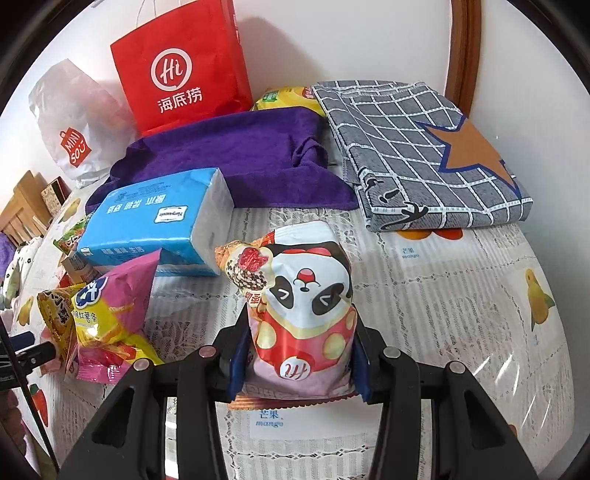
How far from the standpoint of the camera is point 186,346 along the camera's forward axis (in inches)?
5.78

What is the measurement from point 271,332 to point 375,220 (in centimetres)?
13.6

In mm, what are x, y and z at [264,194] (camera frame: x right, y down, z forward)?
(-35, -56, 218)

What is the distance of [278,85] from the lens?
38.7 centimetres

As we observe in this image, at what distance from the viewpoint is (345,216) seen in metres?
0.215

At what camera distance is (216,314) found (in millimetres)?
163

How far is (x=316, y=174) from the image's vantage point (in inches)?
8.11

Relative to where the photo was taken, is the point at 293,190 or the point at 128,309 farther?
the point at 293,190

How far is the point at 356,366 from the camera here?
0.080 metres

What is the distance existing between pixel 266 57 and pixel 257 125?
0.619 feet

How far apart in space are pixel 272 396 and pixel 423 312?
12.9cm

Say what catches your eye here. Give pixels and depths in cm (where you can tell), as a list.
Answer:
- folded grey checked cloth [424,148]: 25.2 cm
- white plastic bag [74,122]
- purple towel [236,159]: 28.7 cm
- panda-print snack bag [306,318]: 7.7 cm
- red paper bag [181,70]

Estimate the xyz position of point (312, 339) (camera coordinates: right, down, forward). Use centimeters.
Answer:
(0.5, 3.1, 7.6)

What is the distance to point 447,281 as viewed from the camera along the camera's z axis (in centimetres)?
16.4

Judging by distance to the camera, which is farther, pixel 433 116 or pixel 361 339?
pixel 433 116

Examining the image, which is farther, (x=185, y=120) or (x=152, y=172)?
(x=185, y=120)

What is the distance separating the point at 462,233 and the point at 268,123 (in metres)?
0.321

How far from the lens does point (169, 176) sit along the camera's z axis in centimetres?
18.0
